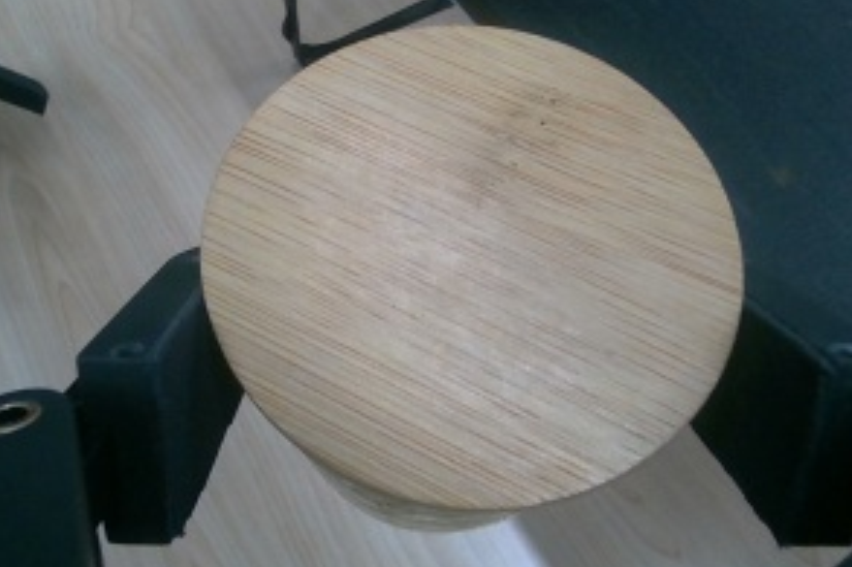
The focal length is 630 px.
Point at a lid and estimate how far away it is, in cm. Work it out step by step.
Position in the image: (469, 268)
Edges: (306, 70), (634, 463)
Size in pixels = √((634 - 306)² + (463 - 70)²) = 512 px
Real size ≈ 6.5 cm
Distance from the camera = focal length · real size / size in pixels = 630 · 6.5 / 512 = 8.0 cm
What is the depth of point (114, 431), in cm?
7.0
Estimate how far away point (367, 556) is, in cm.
32.4
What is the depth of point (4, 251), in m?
0.39
